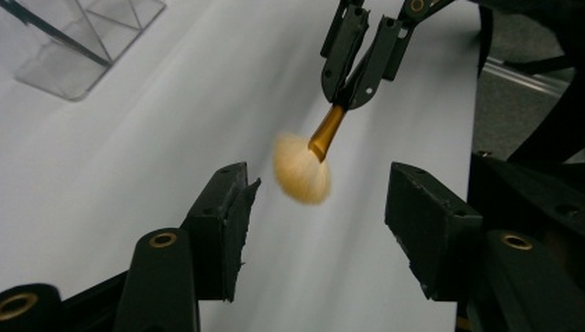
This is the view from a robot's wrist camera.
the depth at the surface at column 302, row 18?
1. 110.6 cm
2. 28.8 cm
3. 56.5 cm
2

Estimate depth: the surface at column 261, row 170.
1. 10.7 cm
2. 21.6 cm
2

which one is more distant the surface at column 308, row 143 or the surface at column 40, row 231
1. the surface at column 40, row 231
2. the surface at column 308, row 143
1

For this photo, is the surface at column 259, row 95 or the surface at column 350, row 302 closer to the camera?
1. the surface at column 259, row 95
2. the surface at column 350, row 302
2

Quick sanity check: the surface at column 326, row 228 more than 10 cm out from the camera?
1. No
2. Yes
2

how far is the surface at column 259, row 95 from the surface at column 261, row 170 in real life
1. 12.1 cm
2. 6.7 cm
2

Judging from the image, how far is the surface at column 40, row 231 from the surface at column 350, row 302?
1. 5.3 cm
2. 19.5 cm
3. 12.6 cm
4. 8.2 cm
2

